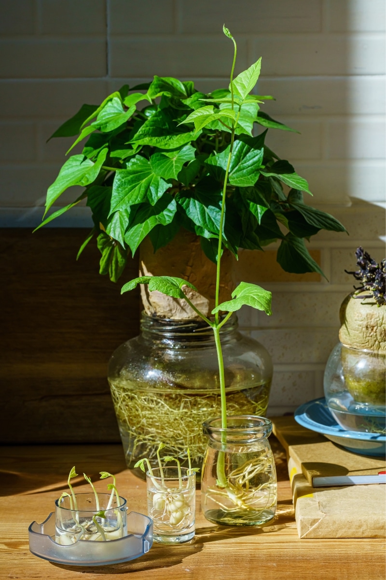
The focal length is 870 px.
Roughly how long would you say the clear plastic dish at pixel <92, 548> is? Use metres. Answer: close to 0.097 metres
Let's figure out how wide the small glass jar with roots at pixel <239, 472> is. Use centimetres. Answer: 6.3 centimetres, roughly.
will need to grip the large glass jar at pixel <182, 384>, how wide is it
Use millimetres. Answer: I'd say 154 millimetres.
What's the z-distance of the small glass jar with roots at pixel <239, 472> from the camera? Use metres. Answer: I'd estimate 0.746 metres.
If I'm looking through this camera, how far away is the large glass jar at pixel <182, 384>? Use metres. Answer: About 0.807 metres.
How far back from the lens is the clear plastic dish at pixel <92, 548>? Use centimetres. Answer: Looks like 68.1 centimetres.
